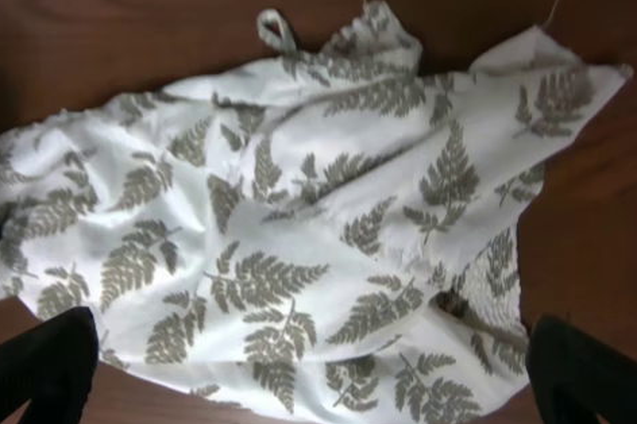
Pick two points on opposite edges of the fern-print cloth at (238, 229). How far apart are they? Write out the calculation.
Real size: about 34.2 cm
Edges: (210, 399), (275, 16)
Apparent size = sqrt((275 - 210)^2 + (399 - 16)^2) = 388 px
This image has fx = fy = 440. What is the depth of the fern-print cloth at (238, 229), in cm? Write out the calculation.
Depth = focal length * real size / apparent size = 440 * 34.2 / 388 = 38.8 cm
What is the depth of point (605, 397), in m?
0.072
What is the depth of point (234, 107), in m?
0.384
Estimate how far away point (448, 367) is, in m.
0.328
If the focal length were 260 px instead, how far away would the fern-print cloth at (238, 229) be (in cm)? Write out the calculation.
Depth = focal length * real size / apparent size = 260 * 34.2 / 388 = 22.9 cm
